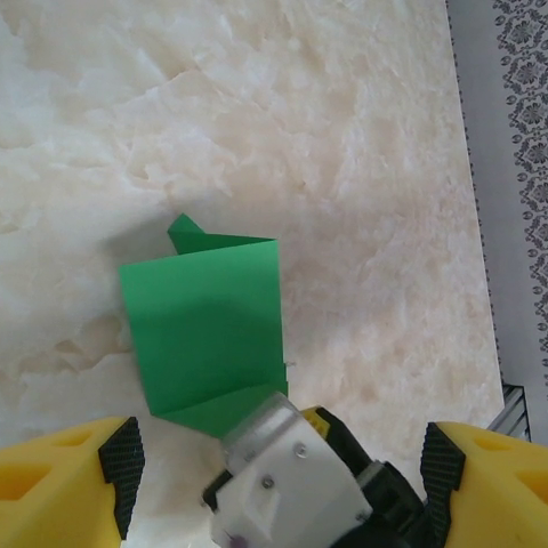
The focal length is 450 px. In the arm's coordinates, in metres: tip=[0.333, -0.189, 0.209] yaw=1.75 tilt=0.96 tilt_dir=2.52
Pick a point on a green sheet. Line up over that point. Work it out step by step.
Green sheet: at (203, 305)
Going straight down, the gripper lands at: (9, 382)
Error right in the image ≈ 0.090 m
Error up in the image ≈ 0.045 m
Image right, in the arm's axes = (cos(yaw), sin(yaw)) = (cos(1.75), sin(1.75)) = (-0.178, 0.984)
Image up, in the arm's axes = (-sin(yaw), cos(yaw)) = (-0.984, -0.178)
Move = error right × image right + error up × image up = 0.090 × (-0.178, 0.984) + 0.045 × (-0.984, -0.178) = (-0.060, 0.081) m
Goal = tip + move = (0.333, -0.189) + (-0.060, 0.081) = (0.273, -0.108) m
Distance to move = √((-0.060)² + 0.081²) = 0.101 m
Lined up to begin with (within 0.02 m)? 0.101 ≥ 0.02, so no
